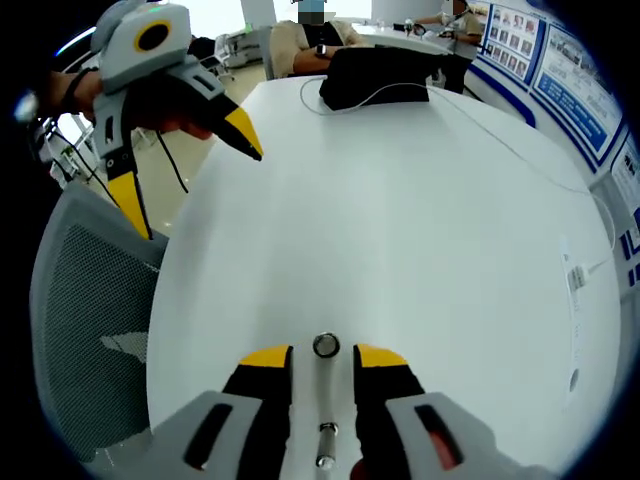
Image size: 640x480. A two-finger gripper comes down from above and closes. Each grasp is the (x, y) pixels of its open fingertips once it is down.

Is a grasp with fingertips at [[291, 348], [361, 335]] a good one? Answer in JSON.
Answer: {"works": true}

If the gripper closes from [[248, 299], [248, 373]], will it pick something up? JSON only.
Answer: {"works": false, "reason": "misses"}

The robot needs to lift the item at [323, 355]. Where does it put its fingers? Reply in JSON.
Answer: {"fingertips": [[312, 321], [342, 366]]}

